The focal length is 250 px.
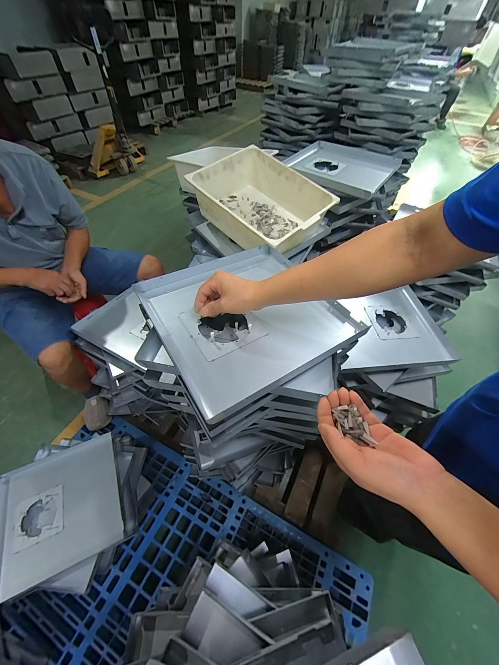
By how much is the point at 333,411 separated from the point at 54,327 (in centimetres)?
85.7

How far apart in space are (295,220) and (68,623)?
1.34 metres

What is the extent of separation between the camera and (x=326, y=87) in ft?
3.99

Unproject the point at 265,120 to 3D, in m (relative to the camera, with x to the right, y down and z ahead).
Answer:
(0.084, -1.144, 1.335)

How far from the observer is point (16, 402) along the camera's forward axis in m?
1.16

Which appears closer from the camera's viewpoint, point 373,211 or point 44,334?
point 44,334

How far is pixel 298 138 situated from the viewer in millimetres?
1288

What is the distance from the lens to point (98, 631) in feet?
2.23

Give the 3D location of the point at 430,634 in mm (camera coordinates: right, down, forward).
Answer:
(586, 980, 803)

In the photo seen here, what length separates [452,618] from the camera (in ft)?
2.71

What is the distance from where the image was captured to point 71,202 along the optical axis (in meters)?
0.83

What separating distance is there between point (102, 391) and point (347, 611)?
3.478 ft

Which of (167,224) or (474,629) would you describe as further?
(167,224)

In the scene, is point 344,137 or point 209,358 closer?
point 209,358

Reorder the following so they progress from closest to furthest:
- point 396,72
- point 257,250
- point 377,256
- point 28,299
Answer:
point 377,256
point 257,250
point 28,299
point 396,72

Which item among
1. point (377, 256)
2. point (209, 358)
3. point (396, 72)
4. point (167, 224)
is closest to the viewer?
point (377, 256)

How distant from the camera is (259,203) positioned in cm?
82.7

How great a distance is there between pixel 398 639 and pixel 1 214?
3.610 ft

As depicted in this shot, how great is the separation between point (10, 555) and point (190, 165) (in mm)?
1292

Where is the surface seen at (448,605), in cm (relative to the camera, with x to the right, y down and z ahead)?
(67.8, 93.1, 84.4)

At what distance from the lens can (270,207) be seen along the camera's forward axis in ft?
2.69

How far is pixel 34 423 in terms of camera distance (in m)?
1.11

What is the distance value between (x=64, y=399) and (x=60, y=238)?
0.80 m
